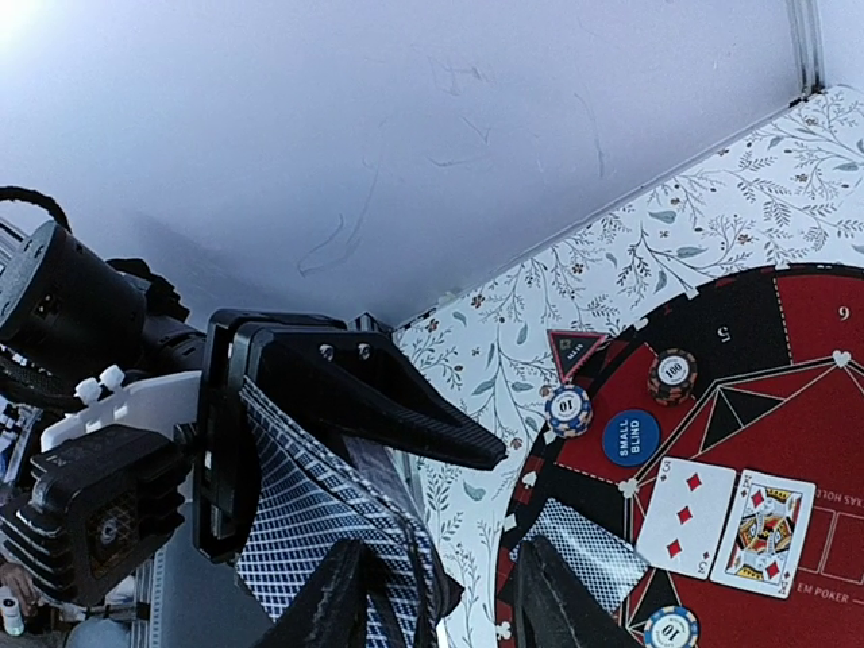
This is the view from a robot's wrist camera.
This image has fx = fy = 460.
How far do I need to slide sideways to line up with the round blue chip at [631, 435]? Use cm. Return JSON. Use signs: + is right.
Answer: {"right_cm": 16.0}
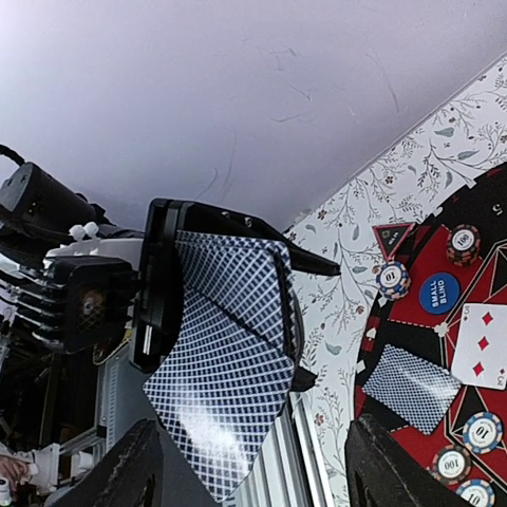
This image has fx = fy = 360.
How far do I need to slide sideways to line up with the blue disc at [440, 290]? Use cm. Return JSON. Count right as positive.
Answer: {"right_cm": 21.2}
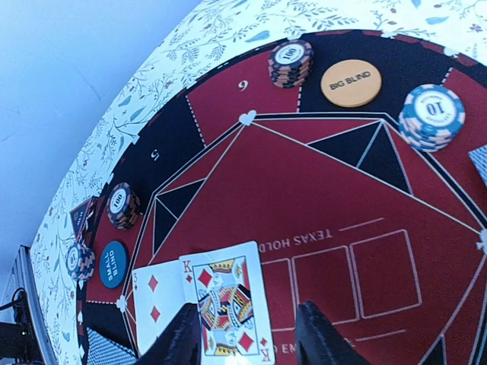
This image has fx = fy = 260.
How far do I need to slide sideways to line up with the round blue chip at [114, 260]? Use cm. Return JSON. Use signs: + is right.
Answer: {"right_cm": -13.0}
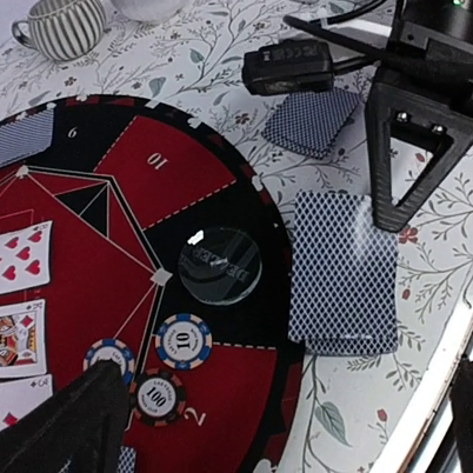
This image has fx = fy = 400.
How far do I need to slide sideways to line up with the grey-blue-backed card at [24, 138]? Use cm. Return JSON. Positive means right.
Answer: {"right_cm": -28.8}
